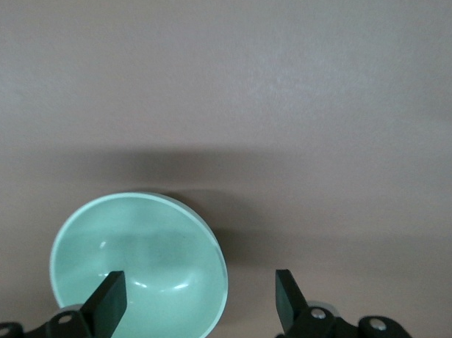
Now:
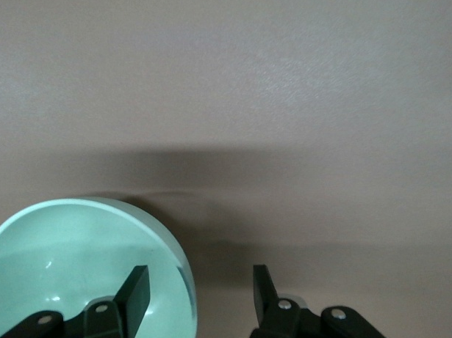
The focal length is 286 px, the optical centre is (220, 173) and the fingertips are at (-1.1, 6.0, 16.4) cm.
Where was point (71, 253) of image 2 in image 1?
[121, 235]
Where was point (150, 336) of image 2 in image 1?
[181, 306]
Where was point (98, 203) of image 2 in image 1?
[152, 196]
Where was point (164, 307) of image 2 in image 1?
[196, 281]
